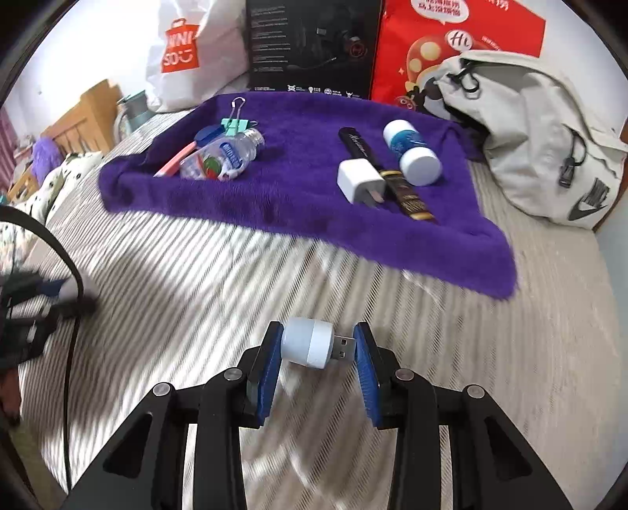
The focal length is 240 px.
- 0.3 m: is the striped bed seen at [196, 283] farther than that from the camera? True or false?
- false
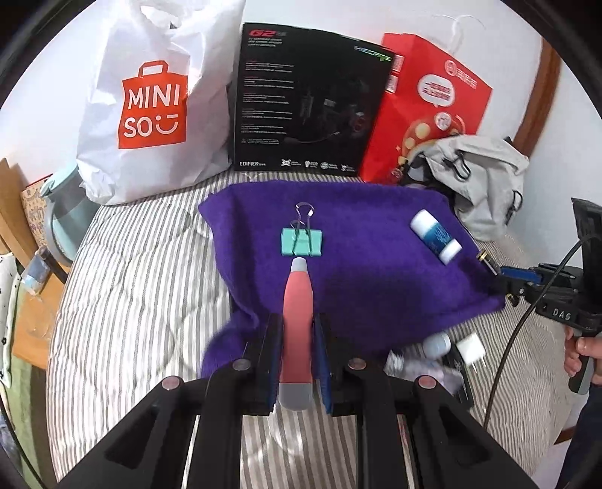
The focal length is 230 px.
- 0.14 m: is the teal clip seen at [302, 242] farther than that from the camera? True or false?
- true
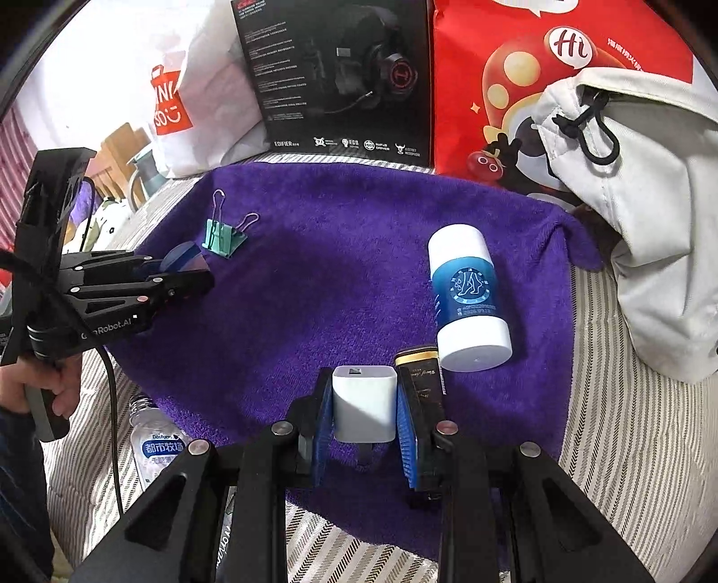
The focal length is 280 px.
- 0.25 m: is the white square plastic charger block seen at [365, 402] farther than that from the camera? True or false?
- false
